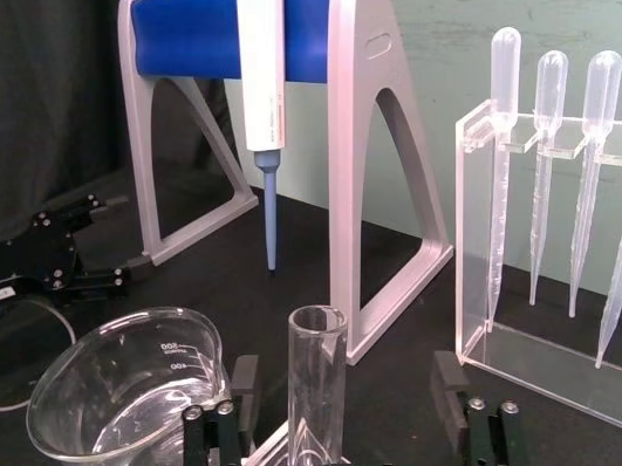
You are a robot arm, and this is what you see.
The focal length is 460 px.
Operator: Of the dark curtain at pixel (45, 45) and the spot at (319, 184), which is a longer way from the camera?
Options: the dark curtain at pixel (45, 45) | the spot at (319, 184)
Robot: the spot at (319, 184)
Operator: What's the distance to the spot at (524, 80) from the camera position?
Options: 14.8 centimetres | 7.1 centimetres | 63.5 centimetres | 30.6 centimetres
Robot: 63.5 centimetres
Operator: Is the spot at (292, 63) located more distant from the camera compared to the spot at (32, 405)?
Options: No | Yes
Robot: Yes
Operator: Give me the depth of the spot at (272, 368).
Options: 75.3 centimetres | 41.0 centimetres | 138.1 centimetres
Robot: 41.0 centimetres
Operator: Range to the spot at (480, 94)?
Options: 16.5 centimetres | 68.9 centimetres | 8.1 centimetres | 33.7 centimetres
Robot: 68.9 centimetres
